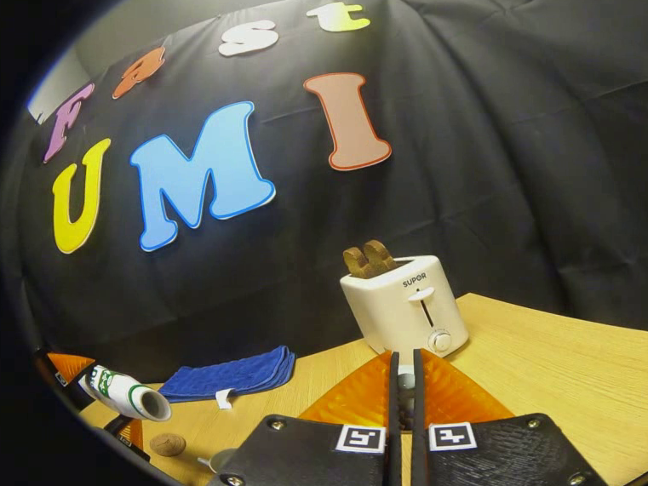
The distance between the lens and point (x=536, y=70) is 329 mm.
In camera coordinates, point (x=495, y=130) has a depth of 474 mm.
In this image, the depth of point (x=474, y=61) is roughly 461 mm.
